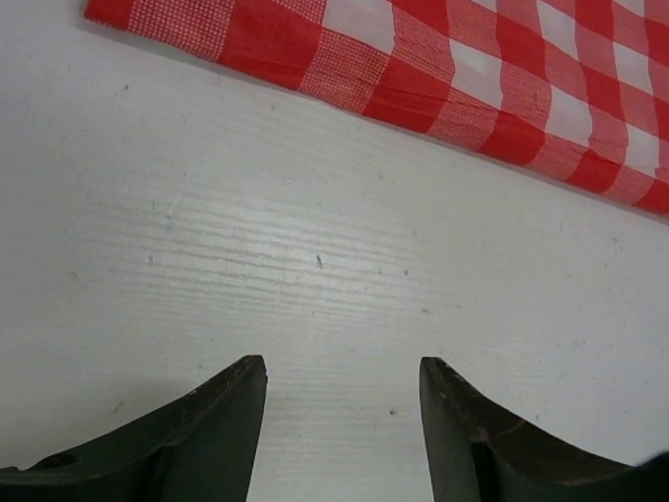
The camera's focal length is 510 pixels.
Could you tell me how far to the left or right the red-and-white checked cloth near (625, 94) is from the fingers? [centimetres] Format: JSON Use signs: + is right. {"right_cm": 15.9}
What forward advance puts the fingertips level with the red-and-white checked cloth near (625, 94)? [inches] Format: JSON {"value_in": 8.2}
